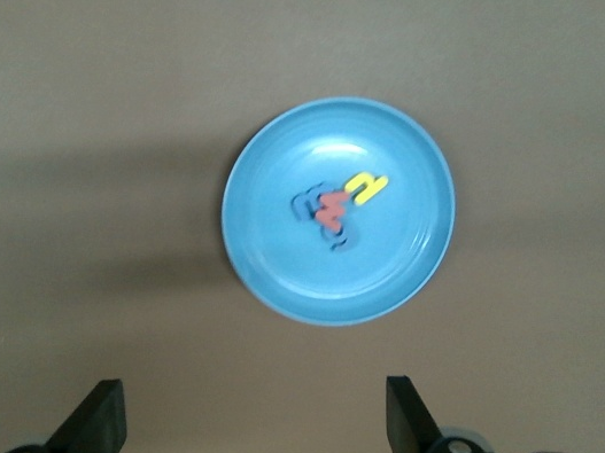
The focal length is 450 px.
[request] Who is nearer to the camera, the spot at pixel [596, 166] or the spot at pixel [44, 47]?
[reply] Looks like the spot at pixel [44, 47].
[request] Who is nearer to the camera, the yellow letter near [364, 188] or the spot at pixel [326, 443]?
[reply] Looks like the yellow letter near [364, 188].
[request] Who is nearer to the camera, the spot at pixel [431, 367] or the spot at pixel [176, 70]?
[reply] Looks like the spot at pixel [176, 70].
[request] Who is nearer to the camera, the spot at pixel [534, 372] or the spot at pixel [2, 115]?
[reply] Looks like the spot at pixel [2, 115].
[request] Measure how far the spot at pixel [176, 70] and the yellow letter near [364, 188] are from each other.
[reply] Roughly 7.4 inches.
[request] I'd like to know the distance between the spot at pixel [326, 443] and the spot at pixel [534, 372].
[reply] Estimated: 8.9 inches.
